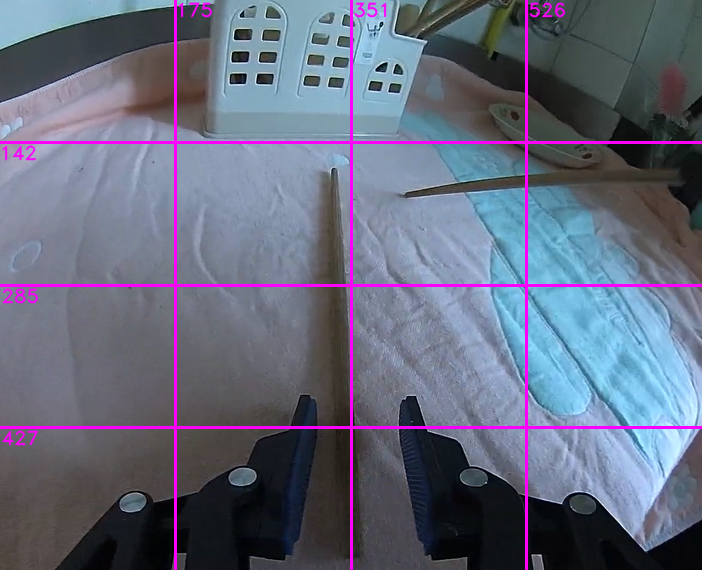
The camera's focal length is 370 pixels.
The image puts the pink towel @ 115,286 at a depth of fifteen centimetres.
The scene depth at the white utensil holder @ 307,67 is twenty-six centimetres.
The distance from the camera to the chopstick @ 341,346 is fifteen centimetres.
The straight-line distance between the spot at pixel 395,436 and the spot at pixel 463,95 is fifty-three centimetres.
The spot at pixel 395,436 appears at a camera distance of thirteen centimetres.
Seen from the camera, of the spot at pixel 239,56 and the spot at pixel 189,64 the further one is the spot at pixel 189,64.
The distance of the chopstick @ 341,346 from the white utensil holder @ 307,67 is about twenty-four centimetres.
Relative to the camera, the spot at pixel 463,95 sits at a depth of forty-nine centimetres.
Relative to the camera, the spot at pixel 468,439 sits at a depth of thirteen centimetres.
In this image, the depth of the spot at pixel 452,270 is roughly twenty-one centimetres.
